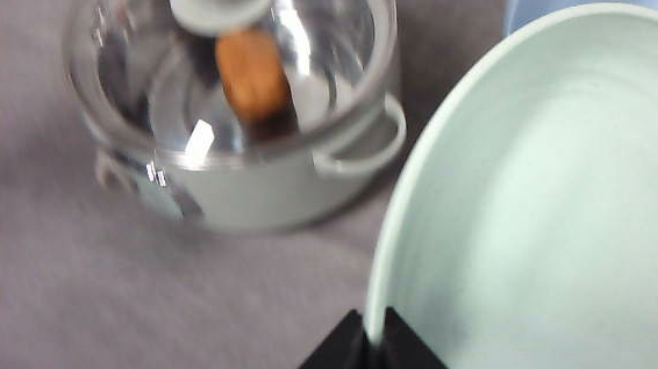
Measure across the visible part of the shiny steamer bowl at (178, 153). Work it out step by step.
Physical size ≈ 22.6 cm
Opposite edges: (74, 88), (397, 61)
Size in pixels = √((397 − 74)² + (88 − 61)²) = 324 px
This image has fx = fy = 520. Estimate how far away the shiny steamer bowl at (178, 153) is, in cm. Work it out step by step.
Distance from the camera = focal length × physical size ÷ size in pixels = 520 × 22.6 ÷ 324 = 36.3 cm
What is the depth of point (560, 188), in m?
0.161
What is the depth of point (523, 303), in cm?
15.6
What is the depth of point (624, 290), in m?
0.170
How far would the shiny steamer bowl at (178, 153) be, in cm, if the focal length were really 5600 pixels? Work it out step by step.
Distance from the camera = focal length × physical size ÷ size in pixels = 5600 × 22.6 ÷ 324 = 390.6 cm
